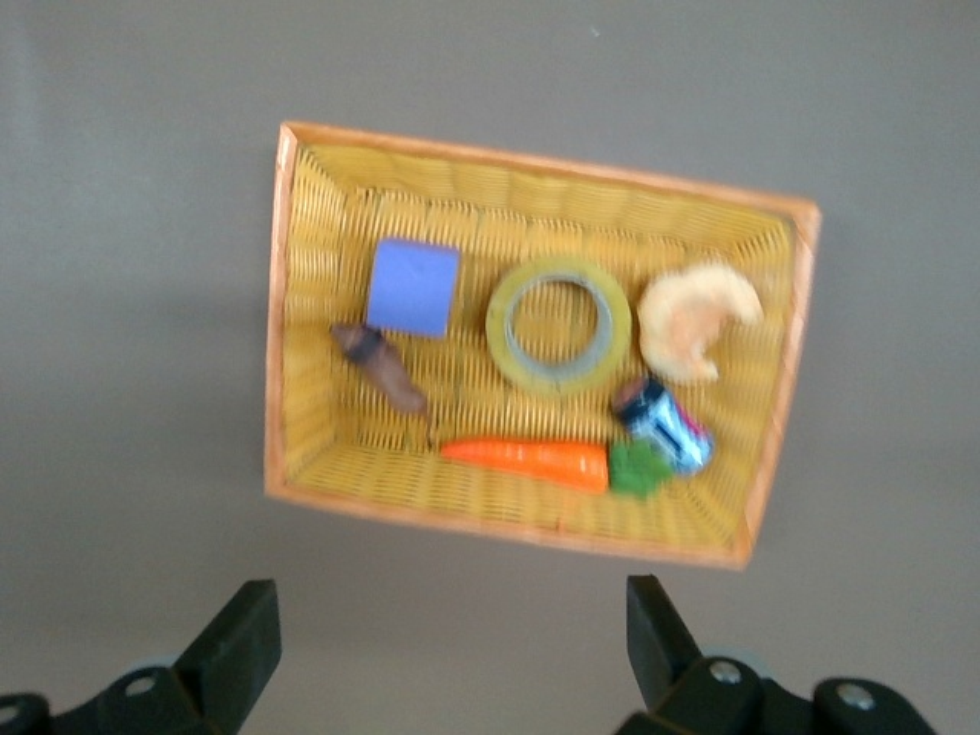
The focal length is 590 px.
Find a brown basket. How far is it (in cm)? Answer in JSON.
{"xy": [342, 452], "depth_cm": 49.7}
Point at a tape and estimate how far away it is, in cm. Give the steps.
Location: (559, 378)
Opposite edges: (486, 325), (631, 325)
Size in pixels = 631 − 486 = 145 px
Physical size ≈ 11.7 cm
Distance from the camera = focal length × physical size / size in pixels = 590 × 11.7 / 145 = 47.6 cm
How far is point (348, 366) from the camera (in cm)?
49.1
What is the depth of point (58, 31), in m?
0.46
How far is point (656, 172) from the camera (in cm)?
47.6
